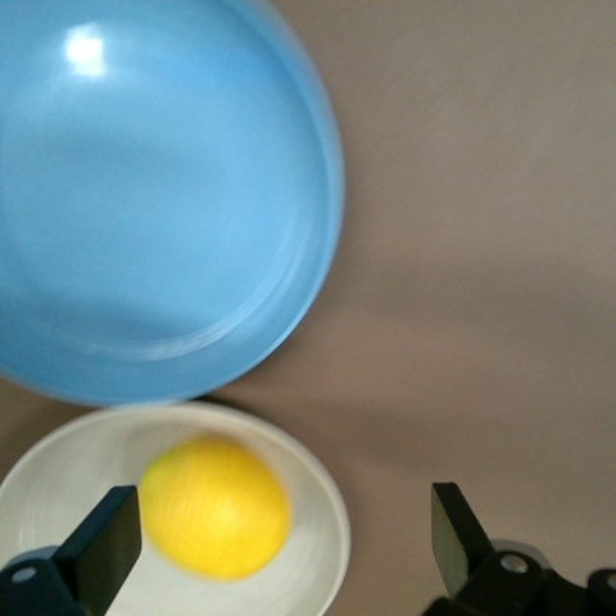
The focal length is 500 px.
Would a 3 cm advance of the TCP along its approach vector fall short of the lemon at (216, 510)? Yep
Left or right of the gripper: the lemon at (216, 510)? Left
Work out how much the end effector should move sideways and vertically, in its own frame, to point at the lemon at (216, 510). Left by 3.8 cm and down by 4.4 cm
